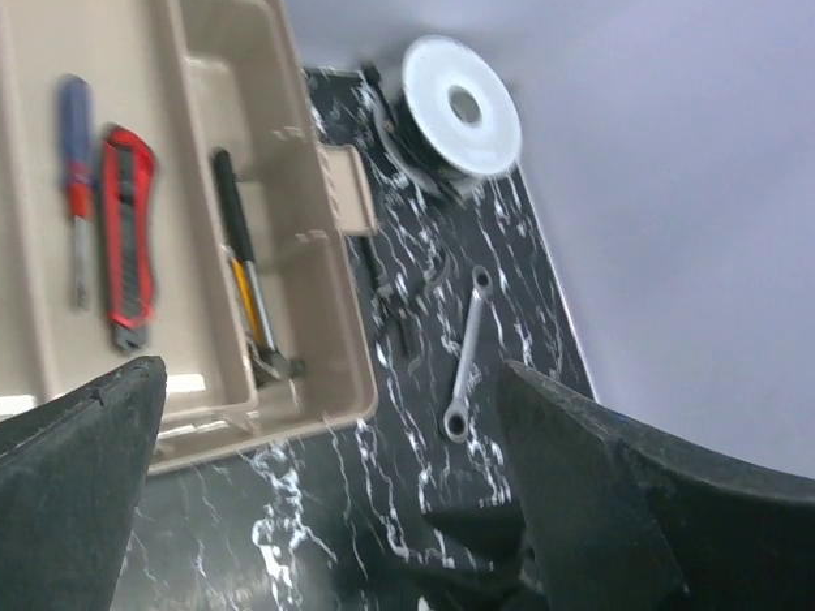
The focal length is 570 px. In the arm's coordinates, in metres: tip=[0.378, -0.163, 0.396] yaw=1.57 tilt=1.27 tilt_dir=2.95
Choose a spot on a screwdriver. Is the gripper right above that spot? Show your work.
Screwdriver: at (76, 116)
Where the gripper would land: (86, 459)
Error right in the picture ≈ -0.058 m
Error up in the picture ≈ 0.214 m
Picture right, in the arm's axes = (cos(yaw), sin(yaw)) = (cos(1.57), sin(1.57)) = (0.001, 1.000)
Picture up, in the arm's axes = (-sin(yaw), cos(yaw)) = (-1.000, 0.001)
Move = error right · picture right + error up · picture up = -0.058 · (0.001, 1.000) + 0.214 · (-1.000, 0.001) = (-0.214, -0.058) m
Target = tip + move = (0.378, -0.163) + (-0.214, -0.058) = (0.164, -0.221) m
Length of the move = √((-0.214)² + (-0.058)²) = 0.222 m
Lined up (within 0.02 m)? 0.222 ≥ 0.02, so no
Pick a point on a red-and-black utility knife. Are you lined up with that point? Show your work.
Red-and-black utility knife: at (125, 151)
Where the gripper would land: (86, 459)
Error right in the picture ≈ -0.024 m (measured in the arm's xy plane; from this camera angle, the point appears right of the landing spot)
Error up in the picture ≈ 0.195 m
Picture right, in the arm's axes = (cos(yaw), sin(yaw)) = (cos(1.57), sin(1.57)) = (0.001, 1.000)
Picture up, in the arm's axes = (-sin(yaw), cos(yaw)) = (-1.000, 0.001)
Move = error right · picture right + error up · picture up = -0.024 · (0.001, 1.000) + 0.195 · (-1.000, 0.001) = (-0.195, -0.024) m
Target = tip + move = (0.378, -0.163) + (-0.195, -0.024) = (0.183, -0.187) m
Length of the move = √((-0.195)² + (-0.024)²) = 0.196 m
Lined up (within 0.02 m)? 0.196 ≥ 0.02, so no
